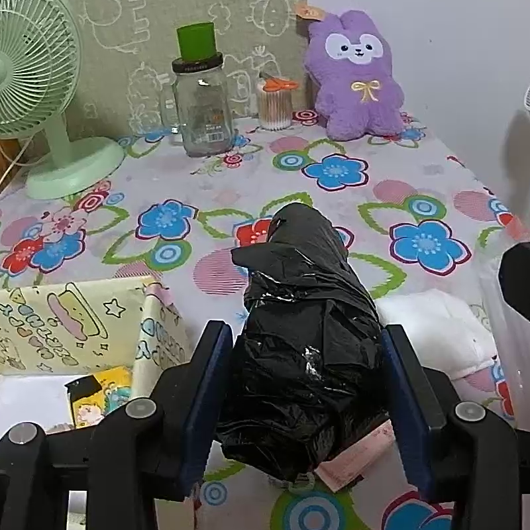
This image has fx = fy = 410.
Ranking the black plastic bag at (305, 393) and the green fan at (7, 43) by distance from the camera, which comes out farther? Reply in plain English.
Looking at the black plastic bag at (305, 393) and the green fan at (7, 43), the one further back is the green fan.
Give your best guess for how wide the black plastic bag at (305, 393) is. Reply in plain English.
The width of the black plastic bag at (305, 393) is 1.6 inches.
Could you tell me how far apart the green fan at (7, 43) and the black plastic bag at (305, 393) really are? Reply in plain English.
Straight-line distance, the green fan at (7, 43) to the black plastic bag at (305, 393): 19.5 inches.
